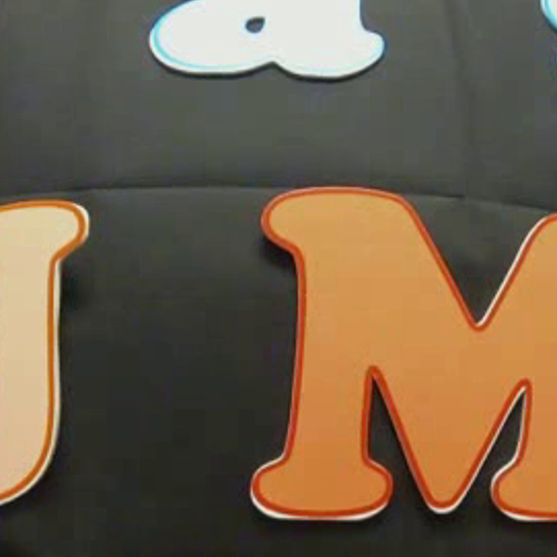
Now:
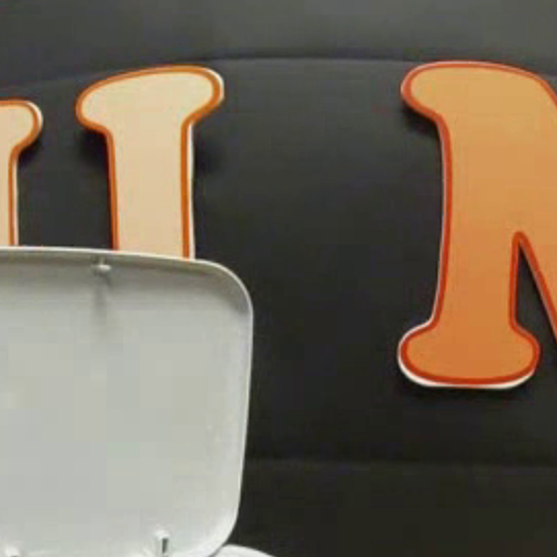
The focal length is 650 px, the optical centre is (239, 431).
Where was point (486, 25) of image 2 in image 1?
[359, 141]
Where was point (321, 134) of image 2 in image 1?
[183, 268]
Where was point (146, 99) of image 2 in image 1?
[21, 234]
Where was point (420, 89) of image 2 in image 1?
[280, 220]
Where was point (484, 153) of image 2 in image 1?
[339, 286]
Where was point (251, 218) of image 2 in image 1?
[119, 348]
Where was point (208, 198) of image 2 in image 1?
[74, 334]
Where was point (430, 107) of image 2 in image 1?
[289, 240]
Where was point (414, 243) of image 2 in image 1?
[272, 375]
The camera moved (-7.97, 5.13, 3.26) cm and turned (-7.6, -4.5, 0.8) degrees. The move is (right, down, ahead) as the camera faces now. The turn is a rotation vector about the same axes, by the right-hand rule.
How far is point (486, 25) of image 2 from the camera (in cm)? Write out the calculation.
Same point in image 1: (359, 141)
Lens distortion: too large to triangulate
Depth ≈ 45.4 cm
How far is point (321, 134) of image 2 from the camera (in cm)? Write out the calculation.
Same point in image 1: (183, 268)
Lens distortion: too large to triangulate
Depth ≈ 49.9 cm
